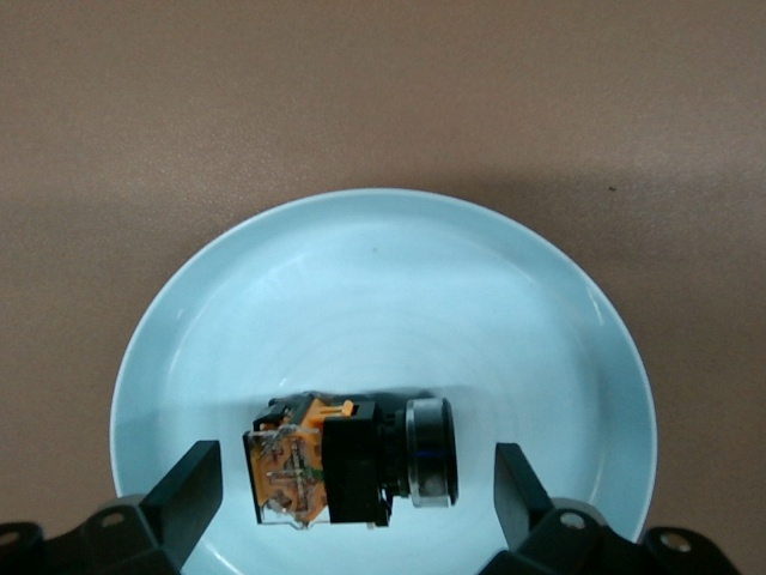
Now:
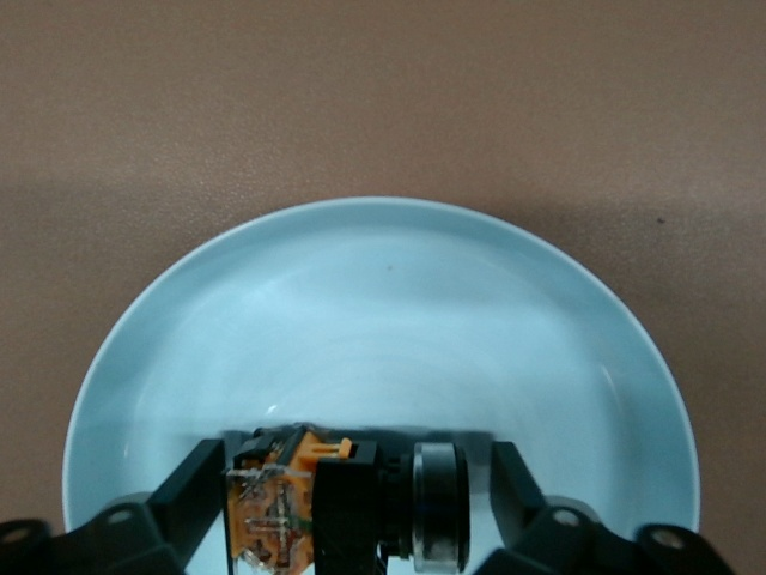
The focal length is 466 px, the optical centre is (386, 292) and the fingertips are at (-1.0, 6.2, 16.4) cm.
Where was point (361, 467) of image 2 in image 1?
[361, 423]
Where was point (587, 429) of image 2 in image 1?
[559, 380]
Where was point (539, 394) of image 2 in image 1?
[514, 351]
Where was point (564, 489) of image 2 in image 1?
[543, 436]
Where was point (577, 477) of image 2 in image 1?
[554, 423]
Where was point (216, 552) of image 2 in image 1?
[244, 502]
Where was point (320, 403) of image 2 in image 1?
[324, 372]
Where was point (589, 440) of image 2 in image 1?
[562, 390]
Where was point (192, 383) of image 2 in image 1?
[212, 364]
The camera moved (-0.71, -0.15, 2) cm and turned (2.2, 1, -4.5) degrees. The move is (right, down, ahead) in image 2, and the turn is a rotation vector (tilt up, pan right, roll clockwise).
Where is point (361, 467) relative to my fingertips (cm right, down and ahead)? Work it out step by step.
In image 1: (361, 423)
Lens distortion: small
Corrected for the turn = (361, 423) rotated by (-2.2, -1, 4.5) degrees = (341, 440)
Shift in y = 440 − 467 = -27 px
Pixels from centre = 440 − 292 = 148 px
Depth = (focal length × move down − pixels from centre × move ahead) ÷ shift = (466 × (-0.15) − 148 × 2) ÷ (-27) = (-69.9 − 296) ÷ (-27) = -365.9 ÷ (-27) = 13.6 cm
Right of the camera = (x − centre x) × depth ÷ focal length = (361 − 386) × 13.6 ÷ 466 = -0.7 cm
Down from the camera = (y − centre y) × depth ÷ focal length = (467 − 292) × 13.6 ÷ 466 = 5.1 cm
Offset = (right, down, depth) − fingertips = (-0.7, 5.1, 13.6) − (-1.0, 6.2, 16.4) = (0.3, -1.1, -2.8) cm
Between the fingers? maybe
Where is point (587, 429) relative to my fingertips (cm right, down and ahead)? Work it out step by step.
In image 1: (559, 380)
Lens distortion: small
Corrected for the turn = (559, 380) rotated by (-2.2, -1, 4.5) degrees = (543, 411)
Shift in x = 543 − 587 = -44 px
Pixels from centre = 543 − 386 = 157 px
Depth = (focal length × move right − pixels from centre × move ahead) ÷ shift = (466 × (-0.71) − 157 × 2) ÷ (-44) = (-330.86 − 314) ÷ (-44) = -644.86 ÷ (-44) = 14.7 cm
Right of the camera = (x − centre x) × depth ÷ focal length = (587 − 386) × 14.7 ÷ 466 = 6.3 cm
Down from the camera = (y − centre y) × depth ÷ focal length = (429 − 292) × 14.7 ÷ 466 = 4.3 cm
Offset = (right, down, depth) − fingertips = (6.3, 4.3, 14.7) − (-1.0, 6.2, 16.4) = (7.3, -1.9, -1.7) cm
Between the fingers? no
